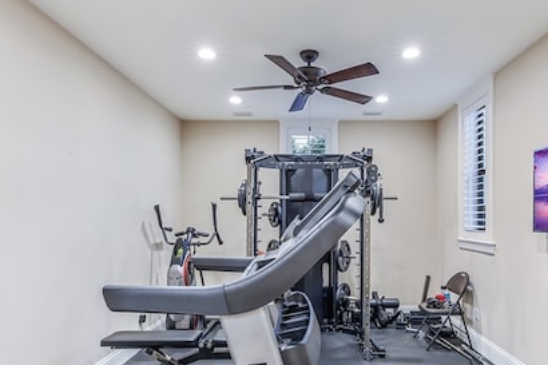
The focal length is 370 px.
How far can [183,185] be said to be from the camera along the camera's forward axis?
4.96m

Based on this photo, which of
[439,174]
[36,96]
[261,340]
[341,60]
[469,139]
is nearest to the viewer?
[261,340]

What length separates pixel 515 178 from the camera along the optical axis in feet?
9.10

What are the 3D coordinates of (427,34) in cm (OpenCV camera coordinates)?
(105, -100, 251)

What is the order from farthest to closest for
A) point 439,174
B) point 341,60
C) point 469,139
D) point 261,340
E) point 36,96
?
point 439,174
point 469,139
point 341,60
point 36,96
point 261,340

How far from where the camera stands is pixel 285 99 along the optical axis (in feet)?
13.3

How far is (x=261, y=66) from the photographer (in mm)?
3144

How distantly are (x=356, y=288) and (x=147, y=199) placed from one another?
108 inches

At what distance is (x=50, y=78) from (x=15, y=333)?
155 cm

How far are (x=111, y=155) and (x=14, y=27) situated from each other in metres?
1.14

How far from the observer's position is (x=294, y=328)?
1340mm

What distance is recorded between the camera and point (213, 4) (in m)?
2.29

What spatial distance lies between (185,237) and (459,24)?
3.00 metres

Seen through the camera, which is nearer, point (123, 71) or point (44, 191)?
point (44, 191)

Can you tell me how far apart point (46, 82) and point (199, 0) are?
1.10 m

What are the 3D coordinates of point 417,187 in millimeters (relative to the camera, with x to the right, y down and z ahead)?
(1899, 78, 4650)

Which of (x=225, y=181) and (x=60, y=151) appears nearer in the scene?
(x=60, y=151)

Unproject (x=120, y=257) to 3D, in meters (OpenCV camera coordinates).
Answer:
(-1.32, 0.67, 3.29)

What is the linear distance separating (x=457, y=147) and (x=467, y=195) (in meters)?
0.57

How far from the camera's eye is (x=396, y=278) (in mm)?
4560

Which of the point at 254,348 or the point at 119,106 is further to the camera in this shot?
the point at 119,106

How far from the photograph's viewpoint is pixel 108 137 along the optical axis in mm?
3206

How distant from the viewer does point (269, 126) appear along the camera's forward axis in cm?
497
